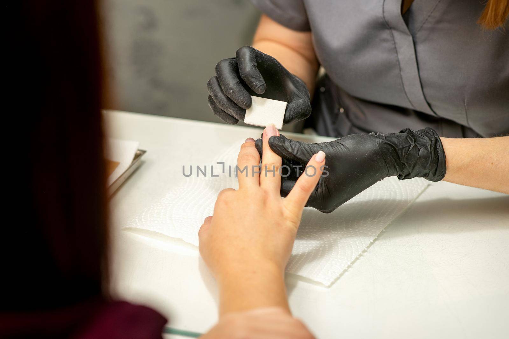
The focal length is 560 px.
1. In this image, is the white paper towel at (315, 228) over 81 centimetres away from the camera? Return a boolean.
false
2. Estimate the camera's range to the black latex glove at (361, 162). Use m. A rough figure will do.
0.55
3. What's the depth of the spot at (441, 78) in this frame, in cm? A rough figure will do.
64
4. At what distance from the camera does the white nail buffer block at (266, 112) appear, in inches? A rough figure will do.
23
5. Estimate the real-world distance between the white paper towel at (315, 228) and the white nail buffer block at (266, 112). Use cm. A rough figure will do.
13
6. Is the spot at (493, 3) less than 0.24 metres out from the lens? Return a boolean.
false
